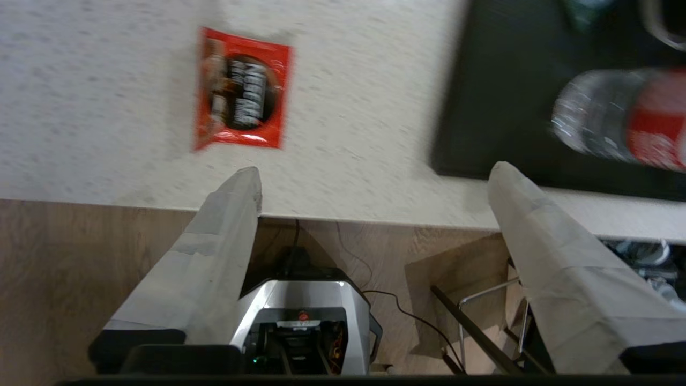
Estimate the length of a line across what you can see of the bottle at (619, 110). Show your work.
Actual size ~ 6.5 cm
Edge pixels: (619, 69), (619, 160)
Size in pixels = 160 - 69 = 91 px
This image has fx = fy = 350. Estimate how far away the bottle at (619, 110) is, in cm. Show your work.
Depth = focal length * actual size / size in pixels = 350 * 6.5 / 91 = 25.0 cm
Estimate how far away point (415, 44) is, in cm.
24.9
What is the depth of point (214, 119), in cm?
21.6
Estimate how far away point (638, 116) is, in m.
0.228
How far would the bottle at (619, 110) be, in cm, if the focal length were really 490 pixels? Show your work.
Depth = focal length * actual size / size in pixels = 490 * 6.5 / 91 = 35.0 cm
